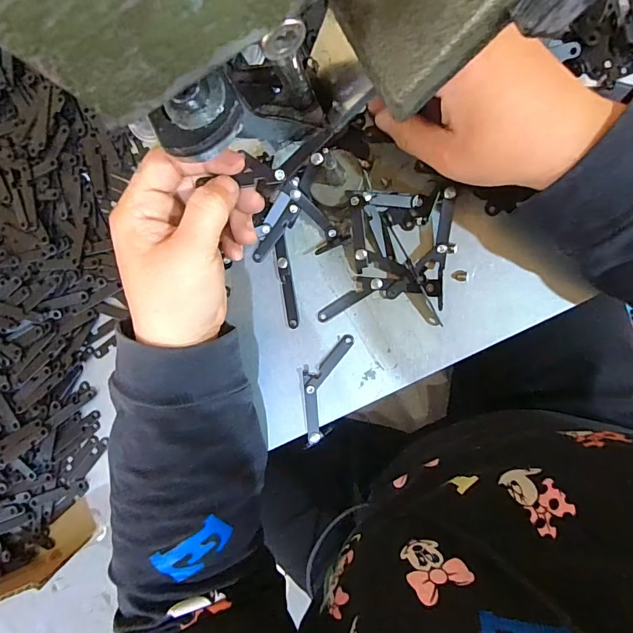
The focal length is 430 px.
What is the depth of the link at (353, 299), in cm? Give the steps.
Opposite edges: (316, 317), (381, 278)
Physical size: about 5.5 cm
Apparent size = sqrt((381 - 316)^2 + (317 - 278)^2) = 76 px
Depth = focal length * physical size / apparent size = 430 * 5.5 / 76 = 31.1 cm
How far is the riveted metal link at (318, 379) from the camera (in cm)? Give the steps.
Opposite edges: (345, 334), (308, 445)
Physical size: about 8.6 cm
Apparent size = sqrt((345 - 308)^2 + (445 - 334)^2) = 117 px
Depth = focal length * physical size / apparent size = 430 * 8.6 / 117 = 31.6 cm
